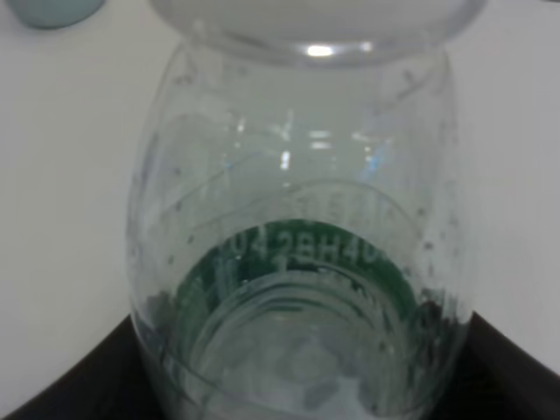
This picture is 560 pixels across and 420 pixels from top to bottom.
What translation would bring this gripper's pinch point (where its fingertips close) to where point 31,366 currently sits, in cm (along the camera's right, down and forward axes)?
(-8.9, 2.4, 6.5)

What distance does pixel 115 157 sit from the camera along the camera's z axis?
0.254m

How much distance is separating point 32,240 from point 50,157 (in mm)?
51

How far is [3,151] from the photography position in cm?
26.0

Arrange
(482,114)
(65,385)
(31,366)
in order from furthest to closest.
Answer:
(482,114)
(31,366)
(65,385)

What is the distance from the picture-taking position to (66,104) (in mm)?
282

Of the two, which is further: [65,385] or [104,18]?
[104,18]

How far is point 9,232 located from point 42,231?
1.4cm

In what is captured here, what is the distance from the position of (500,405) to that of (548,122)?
18.7 centimetres

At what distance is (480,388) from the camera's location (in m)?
0.105

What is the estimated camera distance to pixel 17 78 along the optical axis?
0.302 m

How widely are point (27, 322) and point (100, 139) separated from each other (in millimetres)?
100

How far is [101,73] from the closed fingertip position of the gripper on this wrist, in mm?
232

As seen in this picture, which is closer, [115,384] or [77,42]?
[115,384]

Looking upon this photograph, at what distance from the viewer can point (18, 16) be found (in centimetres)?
33.3

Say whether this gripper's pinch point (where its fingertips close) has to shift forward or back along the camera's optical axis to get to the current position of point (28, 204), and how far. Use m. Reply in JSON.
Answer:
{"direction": "forward", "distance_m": 0.116}

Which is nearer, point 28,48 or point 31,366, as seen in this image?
point 31,366

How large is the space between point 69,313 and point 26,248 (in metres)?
0.040

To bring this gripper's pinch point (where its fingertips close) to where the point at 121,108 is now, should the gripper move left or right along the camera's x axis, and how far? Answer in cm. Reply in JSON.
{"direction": "left", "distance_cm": 8.6}

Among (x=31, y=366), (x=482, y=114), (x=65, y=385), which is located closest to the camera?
(x=65, y=385)

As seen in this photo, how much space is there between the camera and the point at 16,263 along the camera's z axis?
0.705ft

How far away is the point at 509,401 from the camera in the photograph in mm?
96

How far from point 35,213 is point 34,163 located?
33 millimetres

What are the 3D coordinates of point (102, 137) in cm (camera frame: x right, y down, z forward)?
(-8.8, -3.6, 26.3)

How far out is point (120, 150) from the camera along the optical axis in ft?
0.844

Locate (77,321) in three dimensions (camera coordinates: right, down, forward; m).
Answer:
(-0.075, 0.041, 0.197)

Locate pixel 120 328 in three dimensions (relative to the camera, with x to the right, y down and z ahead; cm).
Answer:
(-3.2, 2.3, 10.5)
